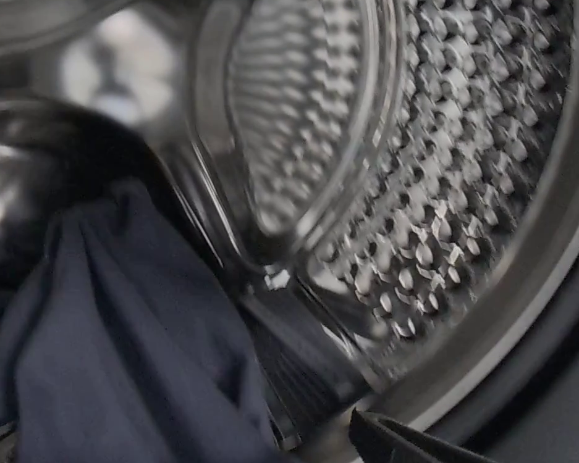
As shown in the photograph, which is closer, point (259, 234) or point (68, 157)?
point (68, 157)

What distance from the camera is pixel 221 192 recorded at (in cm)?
26.2

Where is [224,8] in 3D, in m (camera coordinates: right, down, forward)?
(-0.034, -0.149, 0.187)

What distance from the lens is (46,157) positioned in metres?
0.179

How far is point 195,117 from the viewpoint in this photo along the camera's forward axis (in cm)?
21.1

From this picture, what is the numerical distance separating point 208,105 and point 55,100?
10.3 centimetres

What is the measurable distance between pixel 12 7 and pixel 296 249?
0.328 metres

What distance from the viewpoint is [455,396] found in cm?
26.4

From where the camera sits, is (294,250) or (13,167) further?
(294,250)

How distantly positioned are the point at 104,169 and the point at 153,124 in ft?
0.164

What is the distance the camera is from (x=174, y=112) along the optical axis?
0.200 meters

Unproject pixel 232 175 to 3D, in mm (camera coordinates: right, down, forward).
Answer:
(-46, -46, 260)

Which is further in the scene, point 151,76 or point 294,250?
point 294,250

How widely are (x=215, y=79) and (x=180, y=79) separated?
2.6 centimetres

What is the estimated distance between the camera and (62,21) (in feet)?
0.449

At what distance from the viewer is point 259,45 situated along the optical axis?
22.5cm

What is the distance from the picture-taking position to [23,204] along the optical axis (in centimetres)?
18.5

